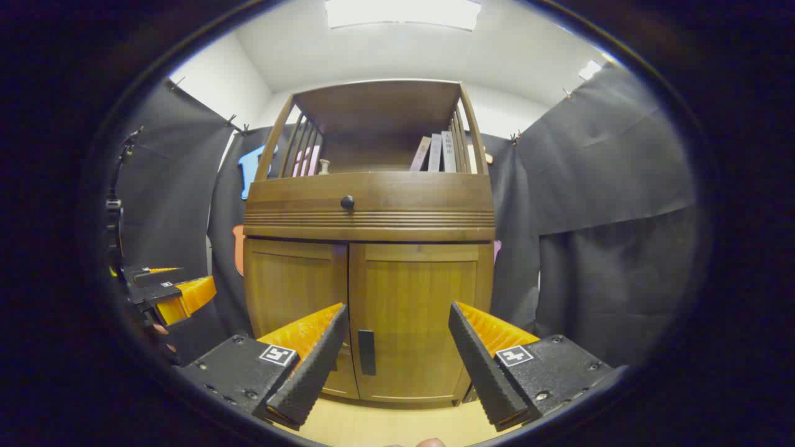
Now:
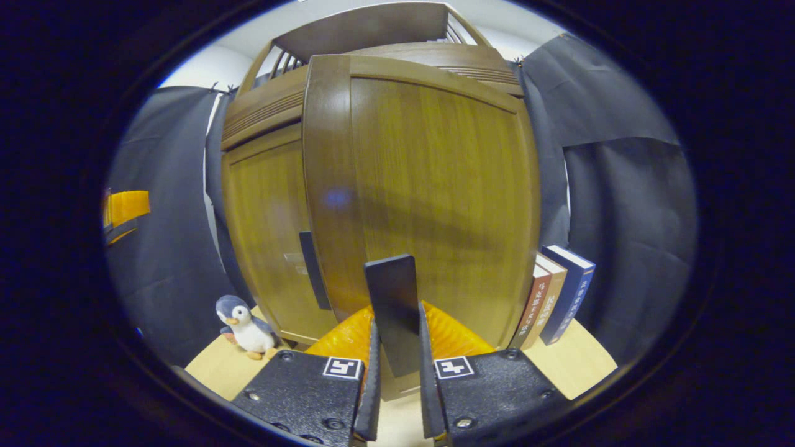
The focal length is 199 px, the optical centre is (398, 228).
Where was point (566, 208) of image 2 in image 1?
[536, 289]
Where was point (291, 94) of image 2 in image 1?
[313, 212]
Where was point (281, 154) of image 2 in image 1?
[302, 265]
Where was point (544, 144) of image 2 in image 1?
[522, 232]
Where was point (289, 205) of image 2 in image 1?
[306, 304]
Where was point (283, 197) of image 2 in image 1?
[302, 297]
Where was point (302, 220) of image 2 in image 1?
hidden
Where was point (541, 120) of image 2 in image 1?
[524, 208]
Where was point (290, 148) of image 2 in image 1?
[311, 263]
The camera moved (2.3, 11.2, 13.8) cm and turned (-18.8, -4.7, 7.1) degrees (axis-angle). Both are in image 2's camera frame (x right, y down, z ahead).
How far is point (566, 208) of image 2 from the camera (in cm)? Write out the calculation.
In image 1: (536, 289)
Lens distortion: too large to triangulate
Estimated depth ≈ 75.5 cm
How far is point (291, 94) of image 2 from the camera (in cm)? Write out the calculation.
In image 1: (313, 212)
Lens distortion: too large to triangulate
Estimated depth ≈ 22.4 cm
